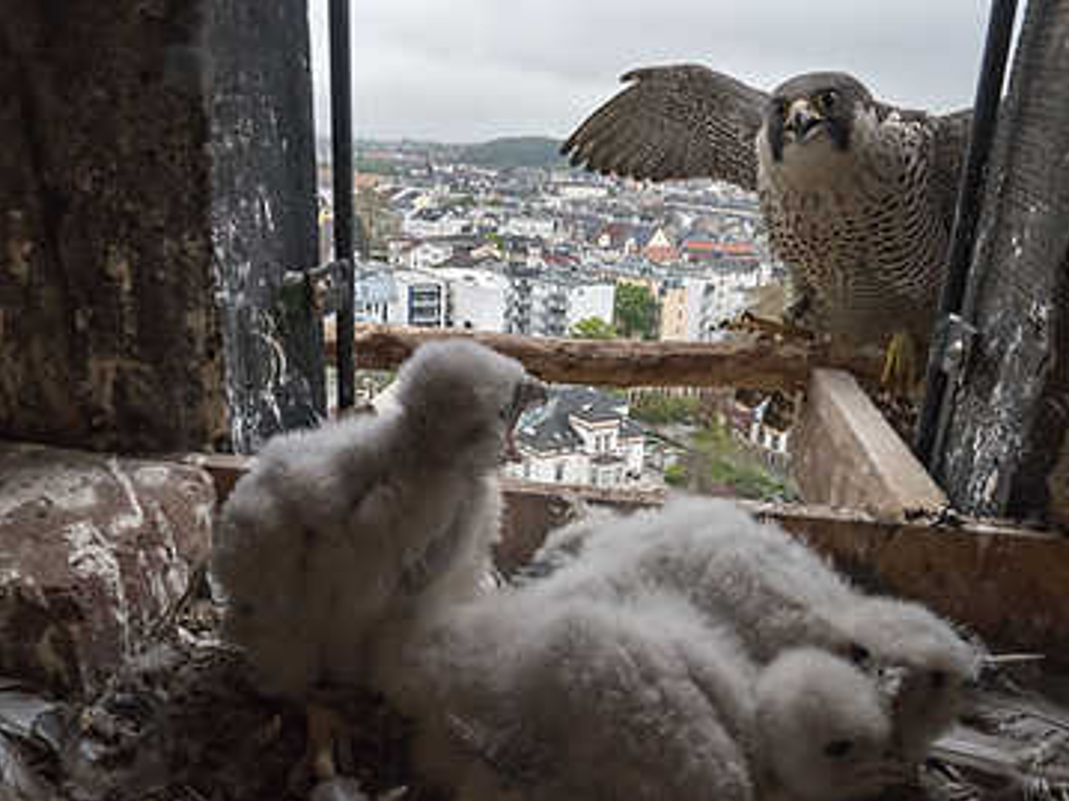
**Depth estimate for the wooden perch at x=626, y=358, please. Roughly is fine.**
Close to 1112 millimeters.

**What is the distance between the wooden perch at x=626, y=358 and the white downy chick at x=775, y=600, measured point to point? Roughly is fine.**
I'd say 487 millimeters.

